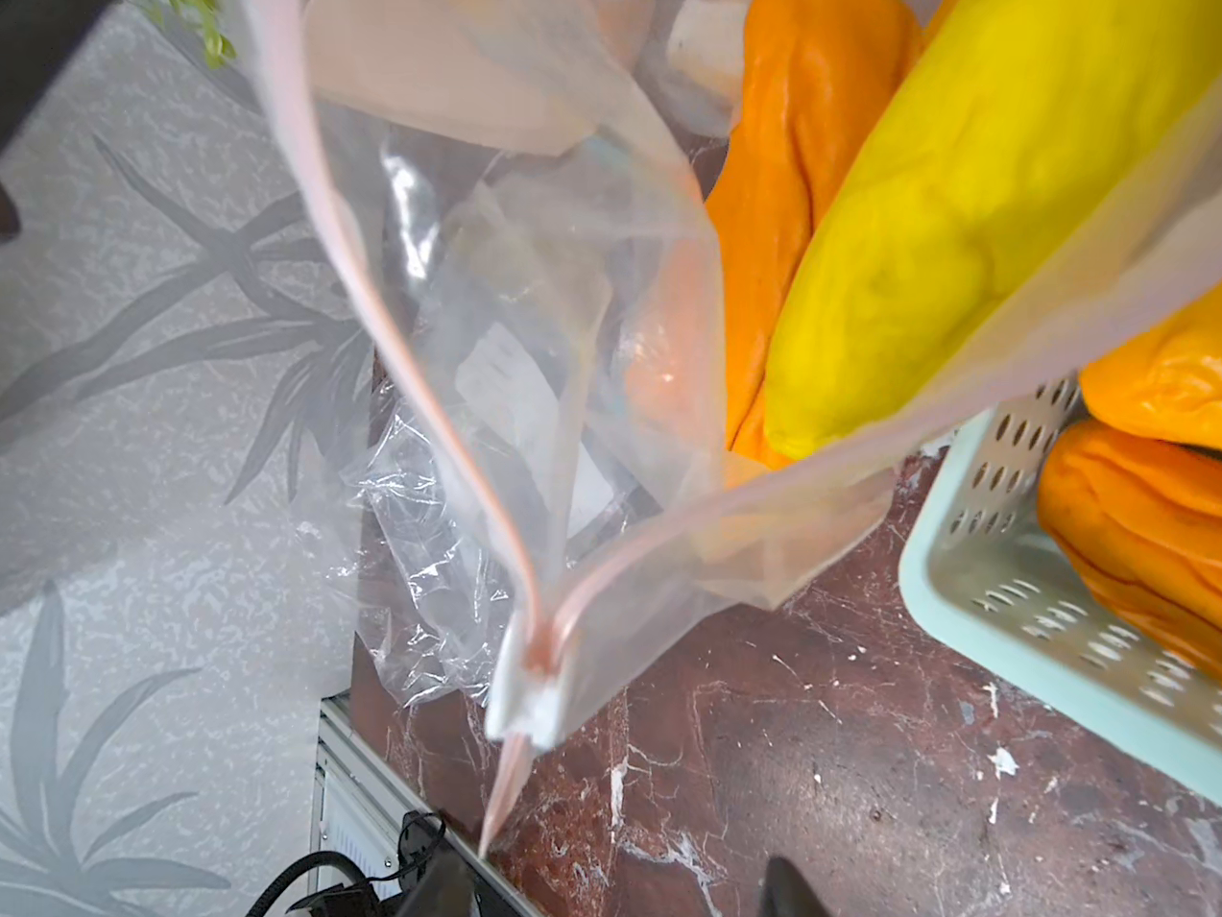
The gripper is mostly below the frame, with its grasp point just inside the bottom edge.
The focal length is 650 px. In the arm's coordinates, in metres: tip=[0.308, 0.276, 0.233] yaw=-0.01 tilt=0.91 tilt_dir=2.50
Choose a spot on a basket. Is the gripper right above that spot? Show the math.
Basket: pixel (1130, 703)
Where the gripper would land: (1030, 667)
Error right in the picture ≈ 0.041 m
Error up in the picture ≈ 0.007 m, after correcting for the viewing angle (in raw pixels, the point is below the landing spot)
Picture right, in the arm's axes = (cos(yaw), sin(yaw)) = (cos(-0.01), sin(-0.01)) = (1.000, -0.010)
Picture up, in the arm's axes = (-sin(yaw), cos(yaw)) = (0.010, 1.000)
Move = error right × picture right + error up × picture up = 0.041 × (1.000, -0.010) + 0.007 × (0.010, 1.000) = (0.041, 0.007) m
New position = tip + move = (0.308, 0.276) + (0.041, 0.007) = (0.349, 0.283) m
Distance to move = √(0.041² + 0.007²) = 0.042 m
Lined up (within 0.02 m)? 0.042 ≥ 0.02, so no
